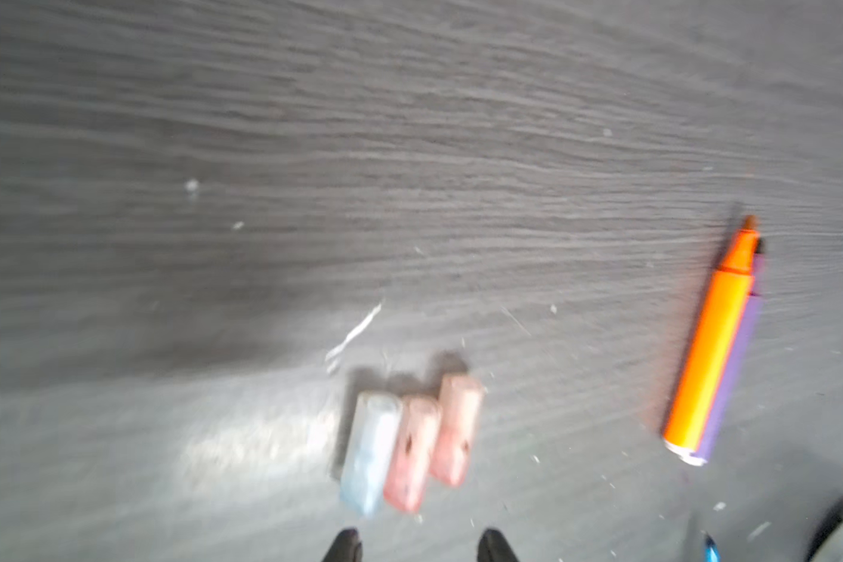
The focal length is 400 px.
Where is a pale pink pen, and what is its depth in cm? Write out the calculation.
Location: (404, 488)
Edges: (401, 510), (424, 396)
Size in pixels = √((424 - 401)² + (510 - 396)²) = 116 px
Physical size ≈ 3.9 cm
Depth = focal length × physical size / size in pixels = 400 × 3.9 / 116 = 13.4 cm
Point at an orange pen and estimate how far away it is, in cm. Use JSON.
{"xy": [730, 287], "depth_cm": 19.5}
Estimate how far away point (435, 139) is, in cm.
11.8
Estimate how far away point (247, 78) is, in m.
0.09
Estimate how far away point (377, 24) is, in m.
0.10
